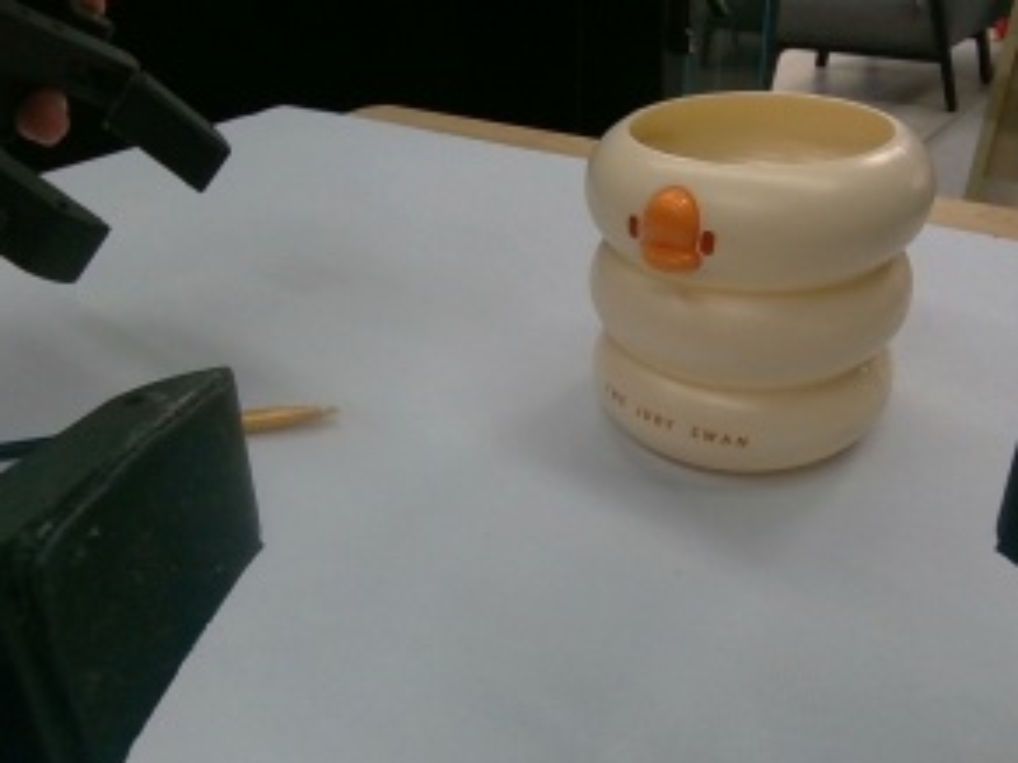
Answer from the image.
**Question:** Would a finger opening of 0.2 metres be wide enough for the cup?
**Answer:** yes

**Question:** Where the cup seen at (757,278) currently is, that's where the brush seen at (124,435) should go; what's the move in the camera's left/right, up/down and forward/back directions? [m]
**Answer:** 0.088 right / 0.039 up / 0.134 forward

